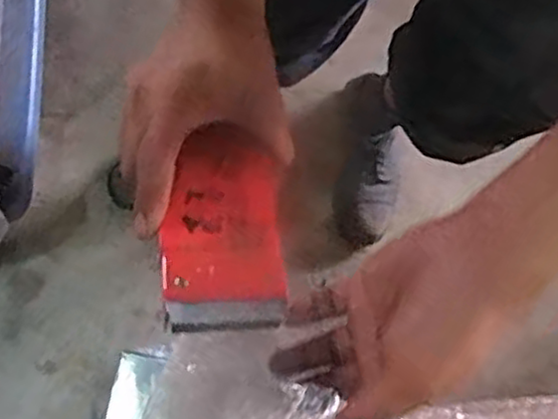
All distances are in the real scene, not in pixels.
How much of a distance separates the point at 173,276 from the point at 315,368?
11.5cm

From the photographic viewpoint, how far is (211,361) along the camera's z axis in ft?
1.41

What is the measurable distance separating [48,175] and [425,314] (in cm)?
95.9

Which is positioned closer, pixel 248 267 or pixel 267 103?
pixel 248 267

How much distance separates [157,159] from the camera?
1.311 feet

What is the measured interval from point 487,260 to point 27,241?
0.97 metres

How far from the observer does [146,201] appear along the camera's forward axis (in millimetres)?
398

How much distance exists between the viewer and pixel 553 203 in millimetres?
361

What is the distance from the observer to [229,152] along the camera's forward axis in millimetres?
429

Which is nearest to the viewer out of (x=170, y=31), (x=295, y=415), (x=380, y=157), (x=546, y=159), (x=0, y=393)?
(x=295, y=415)

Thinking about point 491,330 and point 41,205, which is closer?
point 491,330

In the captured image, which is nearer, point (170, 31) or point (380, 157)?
point (170, 31)

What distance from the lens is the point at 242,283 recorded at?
38.9 cm

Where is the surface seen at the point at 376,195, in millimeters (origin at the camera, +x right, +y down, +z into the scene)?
(162, -23, 1251)

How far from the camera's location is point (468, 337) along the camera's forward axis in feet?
1.19

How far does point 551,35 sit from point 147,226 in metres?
0.39

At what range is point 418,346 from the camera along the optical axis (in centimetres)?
36.9

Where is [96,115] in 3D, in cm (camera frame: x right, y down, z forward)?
(-31.7, -16.3, 123.0)

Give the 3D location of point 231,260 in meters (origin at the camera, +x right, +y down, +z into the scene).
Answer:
(-0.027, 0.028, 0.395)

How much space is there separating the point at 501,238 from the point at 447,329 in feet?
0.17

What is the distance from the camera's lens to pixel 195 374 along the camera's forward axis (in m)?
0.42

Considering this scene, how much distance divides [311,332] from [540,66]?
337 mm

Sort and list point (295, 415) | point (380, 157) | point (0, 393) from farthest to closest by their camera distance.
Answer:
point (380, 157) → point (0, 393) → point (295, 415)
